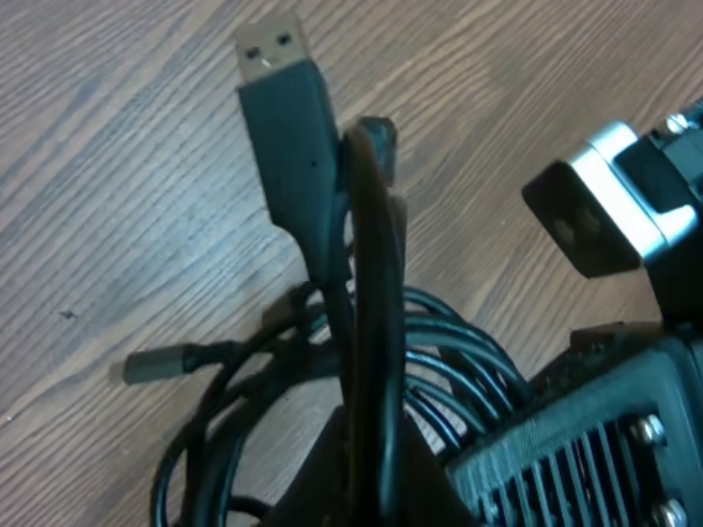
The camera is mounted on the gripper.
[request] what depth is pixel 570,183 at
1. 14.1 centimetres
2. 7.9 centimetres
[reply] 1
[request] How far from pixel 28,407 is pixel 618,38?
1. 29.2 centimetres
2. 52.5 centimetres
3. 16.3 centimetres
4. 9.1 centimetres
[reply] 2
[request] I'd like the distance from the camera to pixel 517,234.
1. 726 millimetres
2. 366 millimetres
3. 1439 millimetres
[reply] 2
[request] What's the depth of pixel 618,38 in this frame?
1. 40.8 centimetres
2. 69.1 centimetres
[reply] 1
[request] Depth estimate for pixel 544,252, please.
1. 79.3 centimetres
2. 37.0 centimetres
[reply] 2
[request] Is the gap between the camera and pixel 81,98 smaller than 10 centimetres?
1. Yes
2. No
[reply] 2
